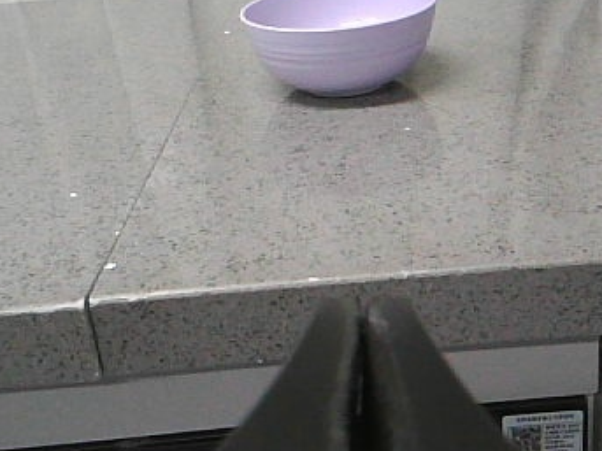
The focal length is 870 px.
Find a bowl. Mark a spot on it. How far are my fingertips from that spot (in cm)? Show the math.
Where the fingertips would meet: at (366, 363), depth ≈ 12.0 cm
Bowl: at (336, 39), depth ≈ 53.5 cm
Forward = object depth - fingertip depth = 53.5 - 12.0 = 41.5 cm
Right of the fingertips ≈ -1.8 cm
Down from the fingertips ≈ -9.4 cm
Total distance = sqrt(forward^2 + right^2 + down^2) = sqrt(41.5^2 + (-1.8)^2 + (-9.4)^2) = 42.6 cm
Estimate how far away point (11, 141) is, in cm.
56.4
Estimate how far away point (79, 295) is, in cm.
37.9
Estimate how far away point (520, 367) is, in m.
0.413
